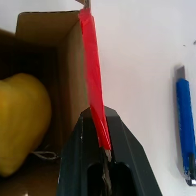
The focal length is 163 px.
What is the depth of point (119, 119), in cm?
7.3
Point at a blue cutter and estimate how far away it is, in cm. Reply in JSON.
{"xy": [187, 130], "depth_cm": 18.3}
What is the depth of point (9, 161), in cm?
9.9
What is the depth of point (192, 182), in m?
0.18
